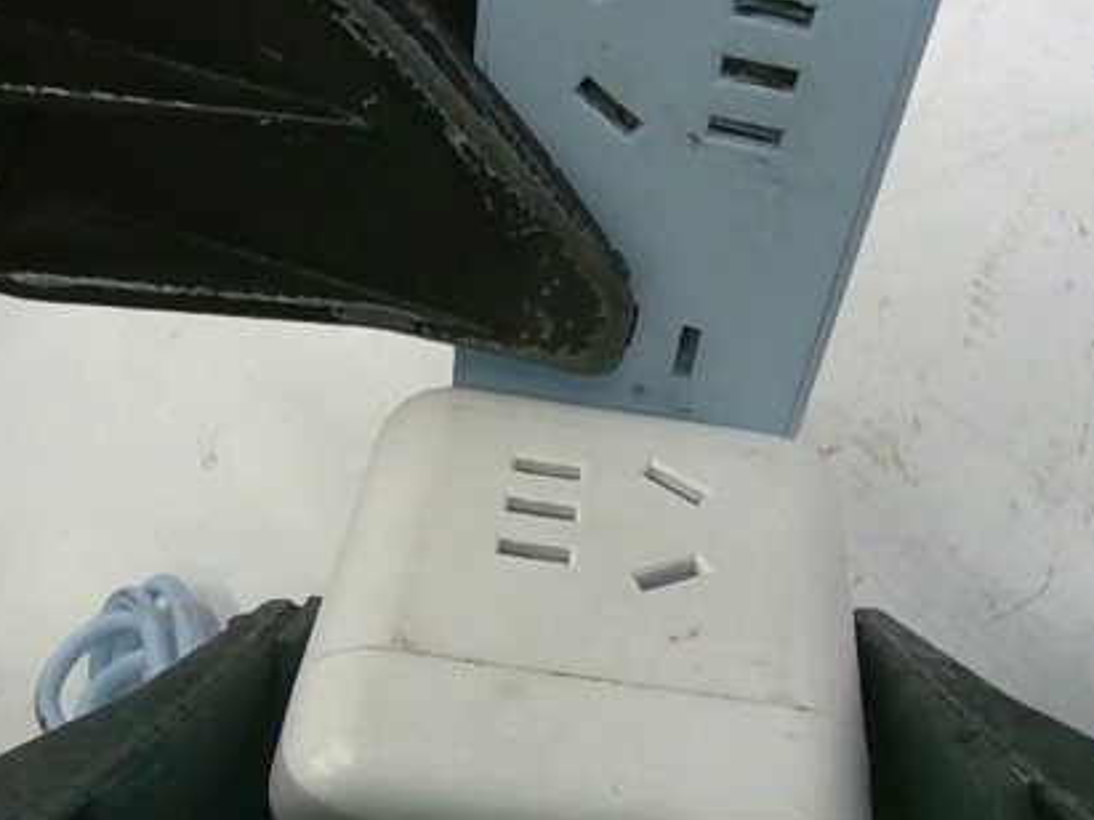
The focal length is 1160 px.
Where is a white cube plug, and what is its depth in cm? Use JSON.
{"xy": [573, 760], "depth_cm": 10.4}
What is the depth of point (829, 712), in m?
0.11
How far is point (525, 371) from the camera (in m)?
0.14
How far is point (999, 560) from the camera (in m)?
0.26
